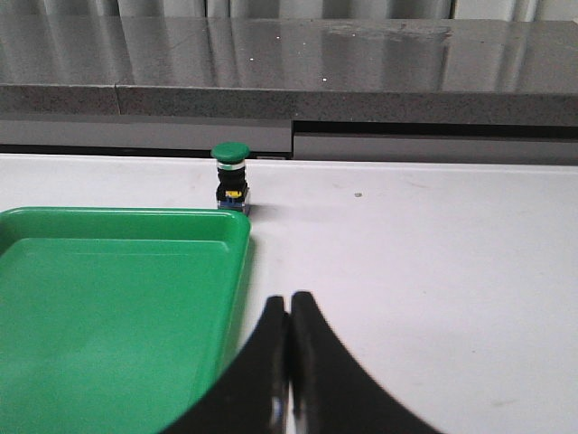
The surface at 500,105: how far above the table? 8.1 cm
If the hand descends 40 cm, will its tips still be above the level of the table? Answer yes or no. No
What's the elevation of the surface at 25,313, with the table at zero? 0.0 cm
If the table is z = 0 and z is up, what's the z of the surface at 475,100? 8.6 cm
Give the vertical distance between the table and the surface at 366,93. 9.4 cm
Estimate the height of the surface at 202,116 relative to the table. 6.1 cm
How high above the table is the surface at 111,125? 4.3 cm
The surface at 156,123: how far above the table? 4.8 cm
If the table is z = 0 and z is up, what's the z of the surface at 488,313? 0.0 cm
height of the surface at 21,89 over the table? 9.3 cm
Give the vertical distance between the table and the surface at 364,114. 6.8 cm
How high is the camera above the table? 25.3 cm
